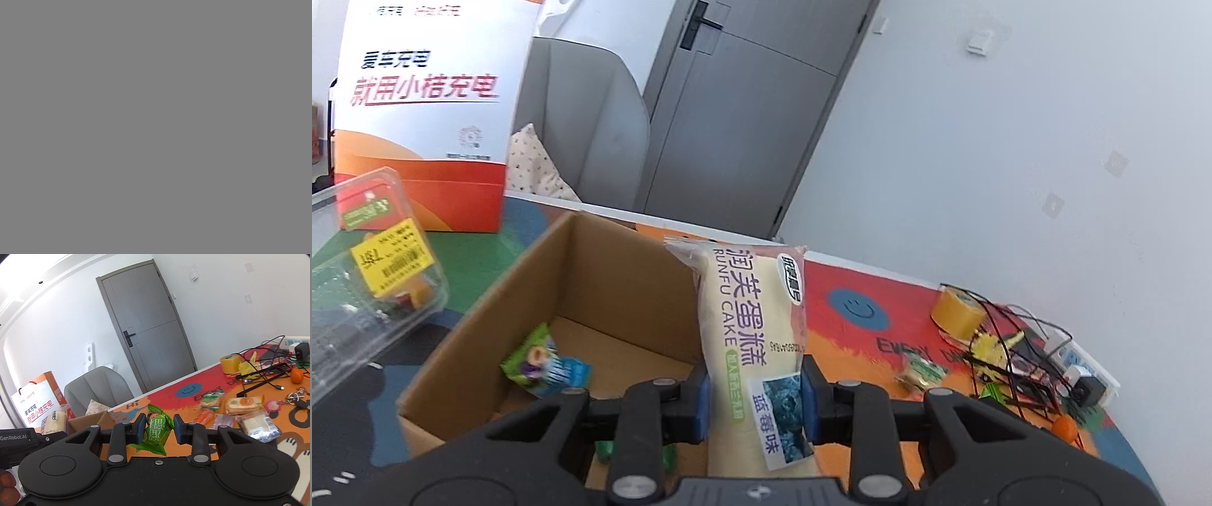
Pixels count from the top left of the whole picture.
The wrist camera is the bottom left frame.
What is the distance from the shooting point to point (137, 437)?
9.3 centimetres

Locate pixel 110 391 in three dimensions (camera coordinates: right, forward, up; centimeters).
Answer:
(-35.4, 100.9, -7.0)

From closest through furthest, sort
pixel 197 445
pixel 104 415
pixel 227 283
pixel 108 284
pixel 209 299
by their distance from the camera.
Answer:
pixel 197 445 → pixel 104 415 → pixel 227 283 → pixel 209 299 → pixel 108 284

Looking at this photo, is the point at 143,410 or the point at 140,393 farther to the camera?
the point at 140,393

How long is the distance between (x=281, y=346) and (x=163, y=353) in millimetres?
1632

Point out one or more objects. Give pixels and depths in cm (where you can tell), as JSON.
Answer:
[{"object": "green snack wrapper", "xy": [155, 431], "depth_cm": 12.2}, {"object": "tape roll", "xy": [230, 363], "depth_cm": 45.1}, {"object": "colourful mat", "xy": [280, 445]}, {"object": "orange", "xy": [296, 375]}]

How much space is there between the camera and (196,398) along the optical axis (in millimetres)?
419

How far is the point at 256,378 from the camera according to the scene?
0.367m

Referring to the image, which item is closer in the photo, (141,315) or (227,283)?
(227,283)

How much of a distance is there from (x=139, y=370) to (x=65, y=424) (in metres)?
1.821

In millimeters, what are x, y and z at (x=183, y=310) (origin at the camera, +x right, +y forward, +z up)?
(305, 1623, 870)

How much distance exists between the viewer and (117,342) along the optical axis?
6.045 ft

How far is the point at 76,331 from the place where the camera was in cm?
169.2

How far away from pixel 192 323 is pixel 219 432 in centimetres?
169.5

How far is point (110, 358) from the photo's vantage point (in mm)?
1878

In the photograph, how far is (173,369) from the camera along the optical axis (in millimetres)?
2070

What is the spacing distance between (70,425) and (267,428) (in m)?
0.451

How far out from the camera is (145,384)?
206.0 centimetres
